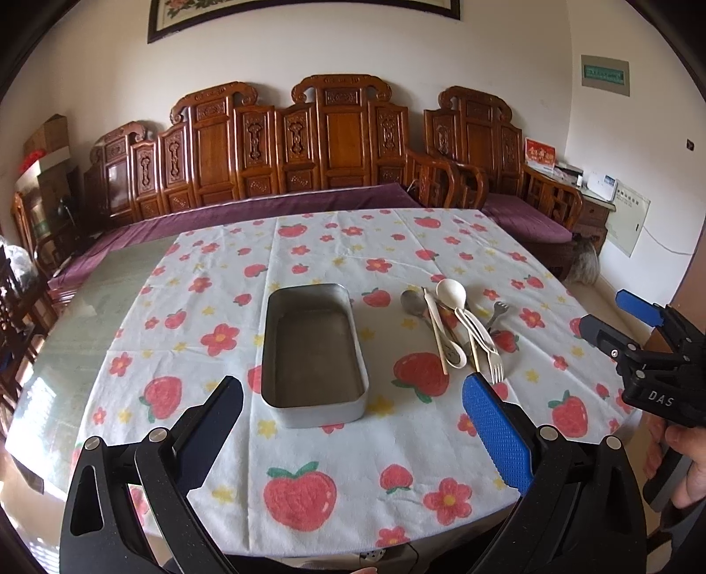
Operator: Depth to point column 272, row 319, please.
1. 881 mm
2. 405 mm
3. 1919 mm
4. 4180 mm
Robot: 2.
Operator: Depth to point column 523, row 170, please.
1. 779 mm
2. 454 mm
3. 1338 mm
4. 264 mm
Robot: 3.
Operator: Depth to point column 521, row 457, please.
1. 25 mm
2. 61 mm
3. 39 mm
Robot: 2.
